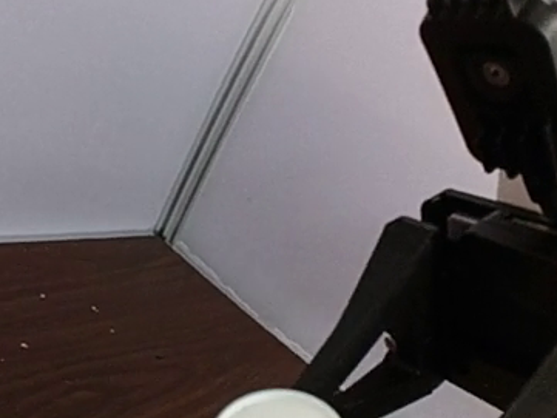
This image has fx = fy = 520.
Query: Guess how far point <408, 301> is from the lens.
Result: 15.3 centimetres
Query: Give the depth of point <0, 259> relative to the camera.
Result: 51.2 centimetres
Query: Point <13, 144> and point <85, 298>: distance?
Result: 19.1 centimetres
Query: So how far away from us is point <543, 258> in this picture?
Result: 13.1 centimetres
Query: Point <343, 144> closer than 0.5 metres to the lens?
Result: no
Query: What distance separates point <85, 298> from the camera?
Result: 53.3 centimetres
